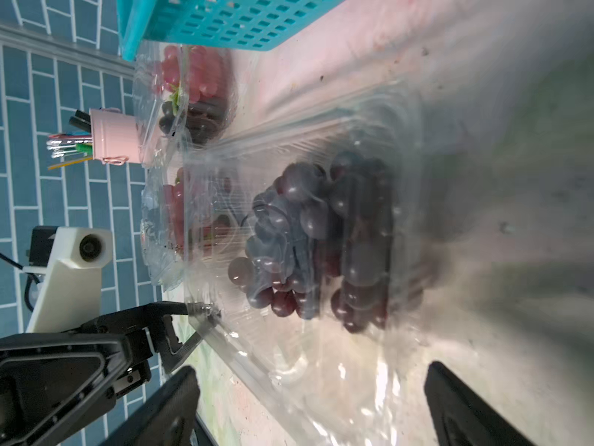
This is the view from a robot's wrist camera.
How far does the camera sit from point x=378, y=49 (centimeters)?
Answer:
14.5
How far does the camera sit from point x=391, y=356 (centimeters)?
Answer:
14.4
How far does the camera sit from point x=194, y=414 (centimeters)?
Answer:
9.2
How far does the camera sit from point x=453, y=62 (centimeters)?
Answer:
11.5
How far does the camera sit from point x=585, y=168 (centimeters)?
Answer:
8.5
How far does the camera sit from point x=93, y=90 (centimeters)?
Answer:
64.3
